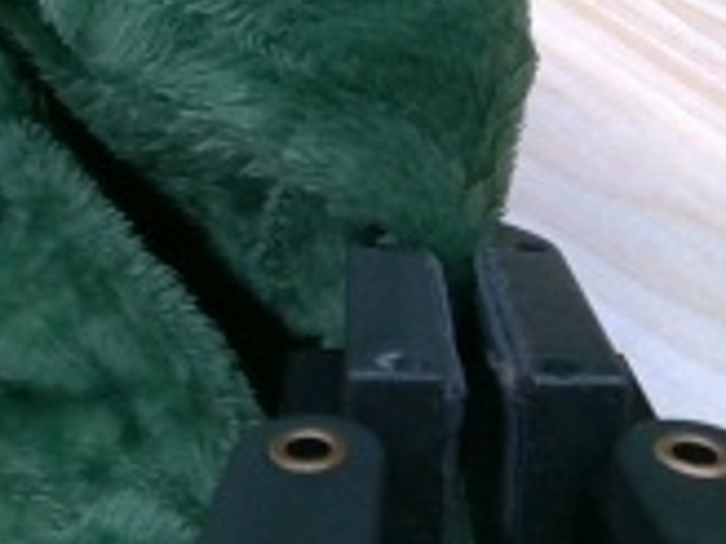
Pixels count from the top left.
**What's the distance from my viewpoint to the spot at (x=15, y=364)?**
Approximately 155 mm.

**How much farther from the camera is the spot at (x=475, y=201) than the spot at (x=559, y=462)?**
Approximately 31 mm.

**For this image, determine the depth of the plush seen at (x=254, y=72).**
Approximately 95 mm.

**How far back from the lens is the spot at (x=263, y=201)?**
Approximately 101 mm.

**How far is the spot at (x=263, y=263) from me, looking through this camera?**
Approximately 107 mm.

**dist the plush seen at (x=254, y=72) to the spot at (x=559, y=462)?**
Approximately 47 mm.

**Would you say the spot at (x=396, y=55) sits under 130 mm away from the camera? (yes/no)**
Yes.

**How far is it from the spot at (x=263, y=263) over to the spot at (x=396, y=55)?**
Approximately 28 mm.

